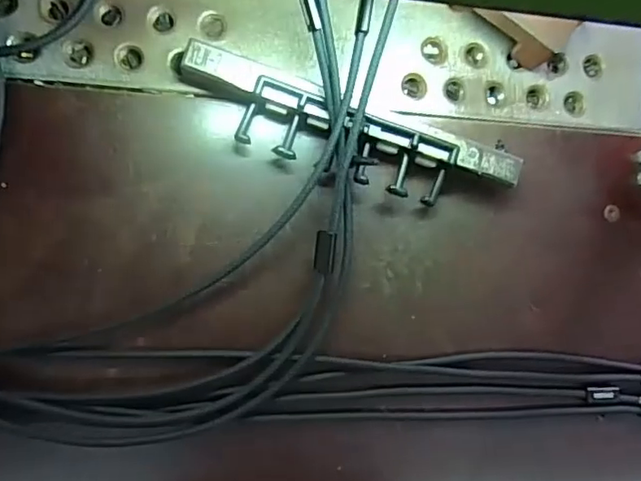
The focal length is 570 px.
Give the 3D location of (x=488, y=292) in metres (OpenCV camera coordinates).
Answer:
(0.092, 0.029, 0.311)

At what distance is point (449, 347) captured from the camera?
0.308m

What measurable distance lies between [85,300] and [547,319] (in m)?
0.245

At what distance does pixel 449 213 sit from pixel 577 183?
81 millimetres

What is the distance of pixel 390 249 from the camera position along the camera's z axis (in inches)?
11.94

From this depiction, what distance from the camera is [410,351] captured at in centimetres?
30.3

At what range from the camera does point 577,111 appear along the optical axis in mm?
325

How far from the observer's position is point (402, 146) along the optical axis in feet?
0.939

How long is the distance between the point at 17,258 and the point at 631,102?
0.345 meters

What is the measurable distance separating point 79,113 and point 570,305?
0.280 m

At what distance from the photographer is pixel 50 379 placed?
27.2 cm

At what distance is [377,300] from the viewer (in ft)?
0.983

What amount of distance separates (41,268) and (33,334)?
0.031 m

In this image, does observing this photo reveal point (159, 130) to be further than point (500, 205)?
No

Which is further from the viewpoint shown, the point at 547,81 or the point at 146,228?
the point at 547,81

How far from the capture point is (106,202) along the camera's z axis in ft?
0.919

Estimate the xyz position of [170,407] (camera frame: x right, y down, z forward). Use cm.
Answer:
(-7.3, 8.1, 27.9)

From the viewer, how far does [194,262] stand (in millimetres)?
285

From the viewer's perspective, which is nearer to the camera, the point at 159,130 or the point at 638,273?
the point at 159,130

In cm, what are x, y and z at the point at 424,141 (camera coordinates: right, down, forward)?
(5.3, -5.0, 28.6)

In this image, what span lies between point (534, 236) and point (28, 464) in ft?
1.072
